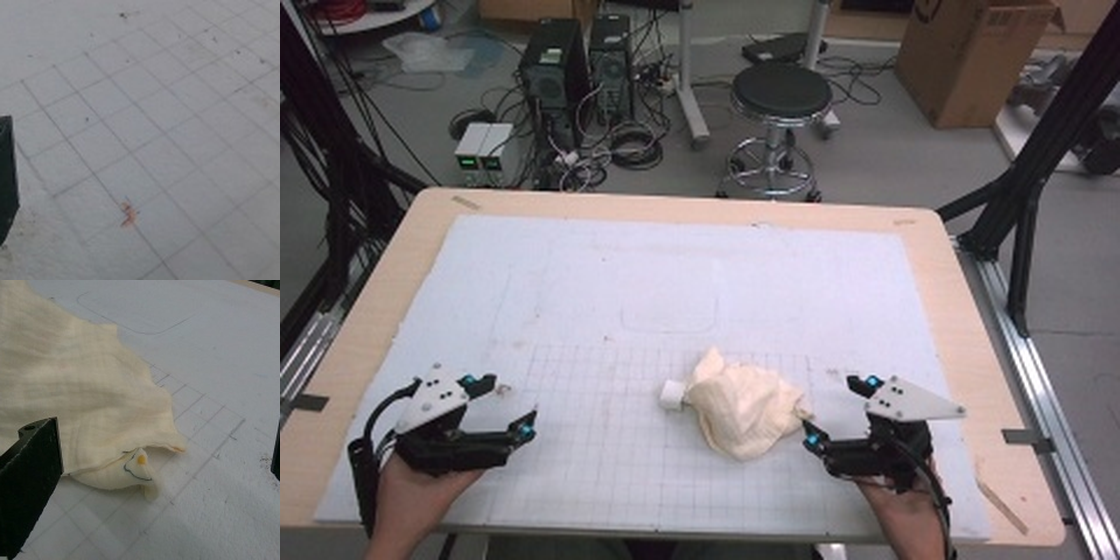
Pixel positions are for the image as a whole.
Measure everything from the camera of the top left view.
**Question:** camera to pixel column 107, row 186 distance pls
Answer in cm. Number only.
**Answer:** 17.1

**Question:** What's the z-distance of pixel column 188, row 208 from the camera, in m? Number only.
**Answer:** 0.166

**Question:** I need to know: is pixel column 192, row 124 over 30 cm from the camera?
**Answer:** no

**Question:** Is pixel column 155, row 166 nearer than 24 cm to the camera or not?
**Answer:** yes

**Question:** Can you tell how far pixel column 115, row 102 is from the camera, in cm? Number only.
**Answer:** 20.1

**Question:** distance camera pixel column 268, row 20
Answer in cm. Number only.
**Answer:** 24.9

